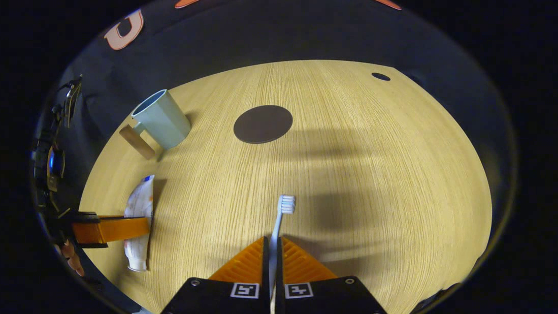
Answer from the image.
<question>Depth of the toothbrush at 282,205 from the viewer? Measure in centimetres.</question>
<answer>About 14.5 cm.</answer>
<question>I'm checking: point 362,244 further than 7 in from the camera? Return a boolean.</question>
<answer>False</answer>
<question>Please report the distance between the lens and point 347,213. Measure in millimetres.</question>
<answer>135 mm.</answer>
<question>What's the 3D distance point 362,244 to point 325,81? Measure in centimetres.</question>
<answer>Around 31.7 cm, point to point.</answer>
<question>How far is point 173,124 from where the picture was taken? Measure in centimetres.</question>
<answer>20.7 cm.</answer>
